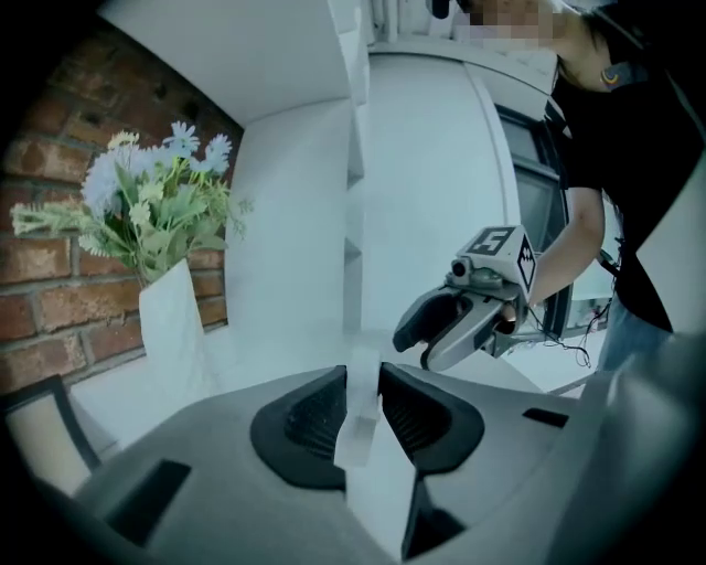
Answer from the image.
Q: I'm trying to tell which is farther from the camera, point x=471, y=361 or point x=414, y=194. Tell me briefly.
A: That would be point x=414, y=194.
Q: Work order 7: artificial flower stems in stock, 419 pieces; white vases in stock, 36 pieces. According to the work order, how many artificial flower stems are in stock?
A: 419 pieces
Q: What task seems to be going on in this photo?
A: Someone seems to be using hand-held grippers to handle a small white item near a white shelf.
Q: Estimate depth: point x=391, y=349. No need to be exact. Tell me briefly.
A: It's about 15 in away.
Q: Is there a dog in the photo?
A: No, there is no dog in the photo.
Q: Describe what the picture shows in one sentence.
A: A fisheye view from a gripper shows its black-padded jaws around a whitish object, with a vase of flowers by a brick wall on the left and a person in a black top holding another gripper on the right.
